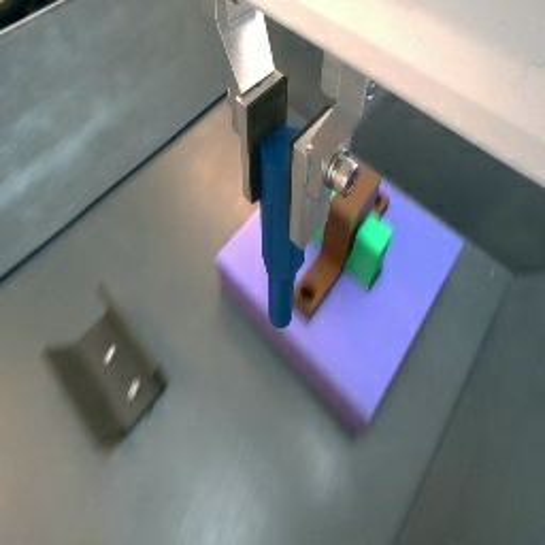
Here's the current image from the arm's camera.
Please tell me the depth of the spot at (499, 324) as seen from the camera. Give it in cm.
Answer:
43.0
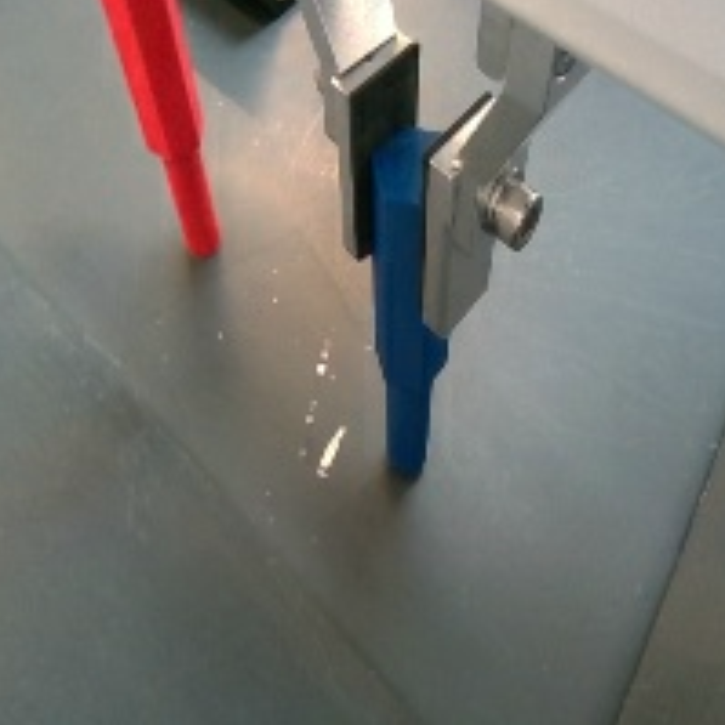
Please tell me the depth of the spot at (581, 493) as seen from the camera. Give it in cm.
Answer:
20.9
